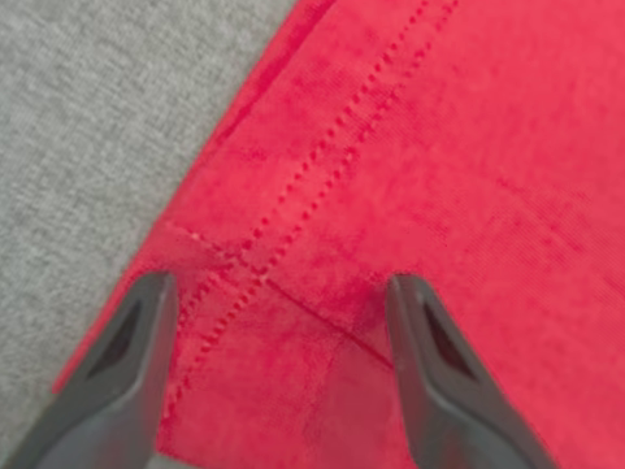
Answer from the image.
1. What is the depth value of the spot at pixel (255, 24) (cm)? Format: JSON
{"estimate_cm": 10.4}
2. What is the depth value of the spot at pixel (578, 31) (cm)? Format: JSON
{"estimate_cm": 12.6}
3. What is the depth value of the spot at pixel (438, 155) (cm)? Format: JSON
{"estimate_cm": 11.3}
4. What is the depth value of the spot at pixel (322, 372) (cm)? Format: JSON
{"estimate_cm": 10.6}
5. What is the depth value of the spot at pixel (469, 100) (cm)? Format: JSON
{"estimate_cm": 11.6}
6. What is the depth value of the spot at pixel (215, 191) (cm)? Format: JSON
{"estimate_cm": 9.9}
